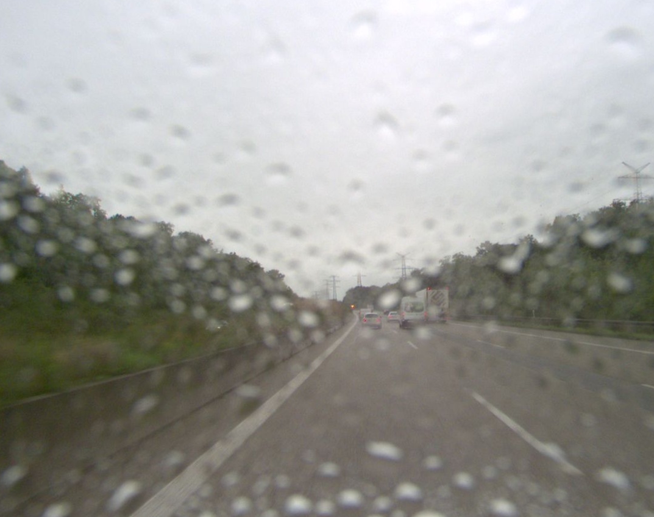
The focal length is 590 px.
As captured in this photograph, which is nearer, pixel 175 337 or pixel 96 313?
pixel 175 337

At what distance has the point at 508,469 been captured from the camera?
17.6ft

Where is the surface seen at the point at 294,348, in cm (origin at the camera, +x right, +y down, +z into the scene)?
(-112, 342, 2222)

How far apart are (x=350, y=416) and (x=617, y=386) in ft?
19.1

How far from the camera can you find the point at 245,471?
228 inches

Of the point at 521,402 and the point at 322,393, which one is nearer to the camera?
the point at 521,402

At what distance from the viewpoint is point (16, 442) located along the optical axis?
4971 millimetres

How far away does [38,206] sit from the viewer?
75874 mm

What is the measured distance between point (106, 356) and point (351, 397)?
4.65 meters

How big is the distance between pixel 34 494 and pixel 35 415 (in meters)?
0.75

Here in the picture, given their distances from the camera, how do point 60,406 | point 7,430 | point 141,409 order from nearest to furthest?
1. point 7,430
2. point 60,406
3. point 141,409

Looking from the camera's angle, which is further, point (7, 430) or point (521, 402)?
point (521, 402)

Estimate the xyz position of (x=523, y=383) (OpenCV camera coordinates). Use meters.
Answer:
(4.02, 2.50, 11.52)

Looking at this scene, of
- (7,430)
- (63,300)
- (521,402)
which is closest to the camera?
(7,430)

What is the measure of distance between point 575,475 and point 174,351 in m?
6.46

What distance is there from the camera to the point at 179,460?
6.13 meters

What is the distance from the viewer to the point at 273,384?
12.5 metres

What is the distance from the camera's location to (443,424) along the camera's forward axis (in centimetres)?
760

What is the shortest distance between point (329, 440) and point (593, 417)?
3679mm

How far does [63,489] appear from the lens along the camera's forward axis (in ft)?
16.9

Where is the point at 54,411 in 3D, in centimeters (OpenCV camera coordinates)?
(-254, 144, 565)

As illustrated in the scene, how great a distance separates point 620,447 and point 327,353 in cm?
1560

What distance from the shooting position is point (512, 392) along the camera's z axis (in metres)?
10.6
